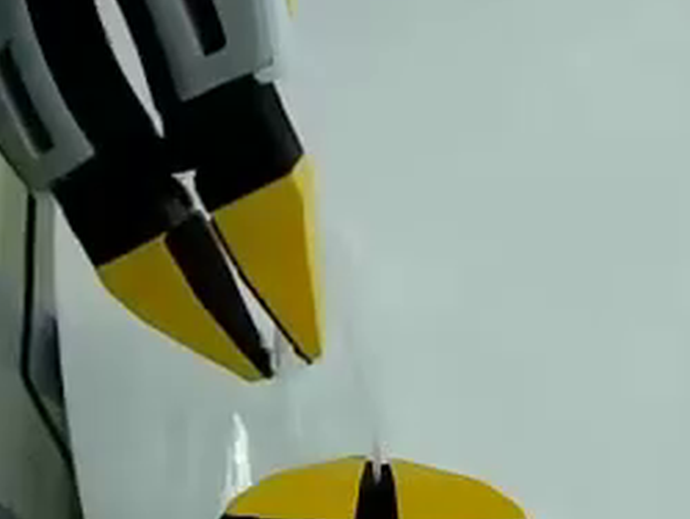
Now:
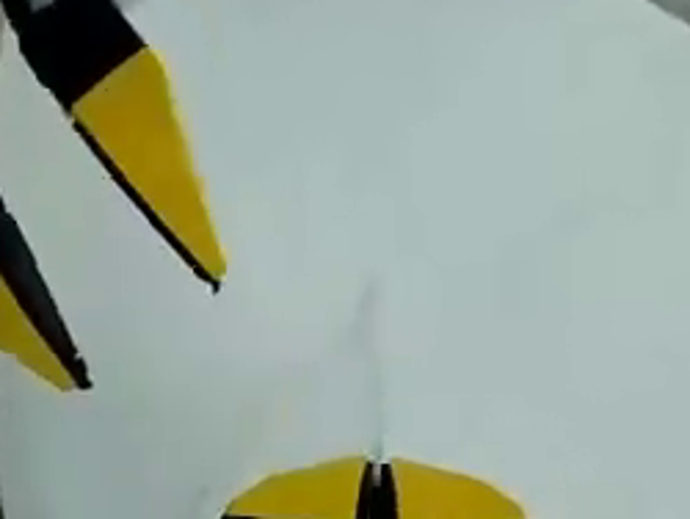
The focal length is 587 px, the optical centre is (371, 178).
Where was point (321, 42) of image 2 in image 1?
[391, 34]
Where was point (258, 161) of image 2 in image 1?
[337, 147]
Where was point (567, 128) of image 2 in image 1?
[636, 123]
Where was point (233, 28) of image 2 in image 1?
[302, 19]
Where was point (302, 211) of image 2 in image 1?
[385, 196]
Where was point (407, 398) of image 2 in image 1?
[498, 382]
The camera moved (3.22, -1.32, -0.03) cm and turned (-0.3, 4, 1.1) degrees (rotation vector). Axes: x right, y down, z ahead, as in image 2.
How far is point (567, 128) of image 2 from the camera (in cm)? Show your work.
Match in image 1: (636, 123)
Lens distortion: too large to triangulate
Depth ≈ 60.9 cm
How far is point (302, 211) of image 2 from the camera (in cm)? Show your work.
Match in image 1: (385, 196)
Lens distortion: small
Without the rotation = (385, 196) rotated by (0.3, -4, -1.1) degrees = (344, 193)
Parallax in x = 344 − 302 = 42 px
Pixels from centre = 344 − 371 = -27 px
Depth = (focal length × move right − pixels from centre × move ahead) ÷ parallax = (587 × 3.22 − (-27) × (-0.03)) ÷ 42 = (1890.14 − 0.81) ÷ 42 = 1889.33 ÷ 42 = 45.0 cm
